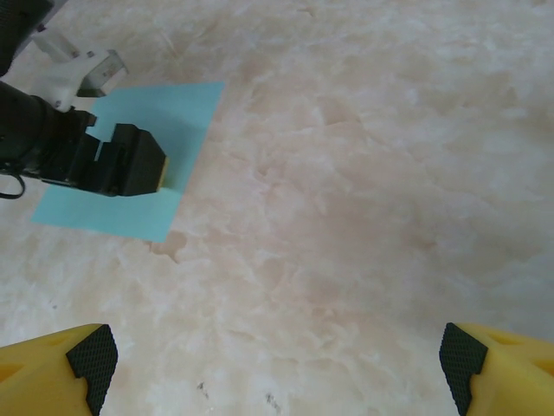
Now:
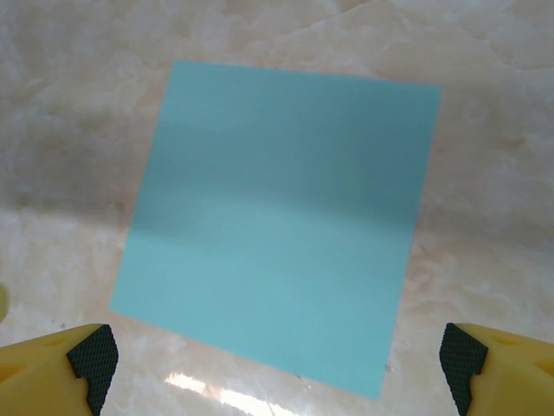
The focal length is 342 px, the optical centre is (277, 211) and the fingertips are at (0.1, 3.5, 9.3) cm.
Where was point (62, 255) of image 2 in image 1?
[78, 253]
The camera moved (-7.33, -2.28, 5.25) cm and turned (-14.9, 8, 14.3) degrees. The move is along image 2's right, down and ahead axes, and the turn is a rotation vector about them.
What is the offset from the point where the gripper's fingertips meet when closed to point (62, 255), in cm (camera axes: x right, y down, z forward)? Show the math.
In image 1: (78, 253)
Lens distortion: small
With the camera's turn undone = (78, 253) rotated by (14.9, -8, -14.3) degrees = (20, 222)
Shift in x = 20 - 62 = -42 px
Pixels from centre = 20 - 277 = -257 px
Depth = (focal length * move right - pixels from centre * move ahead) / shift = (342 * (-7.33) - (-257) * 5.25) / (-42) = (-2506.86 - (-1349.25)) / (-42) = -1157.61 / (-42) = 27.6 cm
Right of the camera ~ -17.5 cm
Down from the camera ~ 3.6 cm
Offset = (right, down, depth) - fingertips = (-17.5, 3.6, 27.6) - (0.1, 3.5, 9.3) = (-17.6, 0.1, 18.3) cm
Is that point where the fingertips would close? no
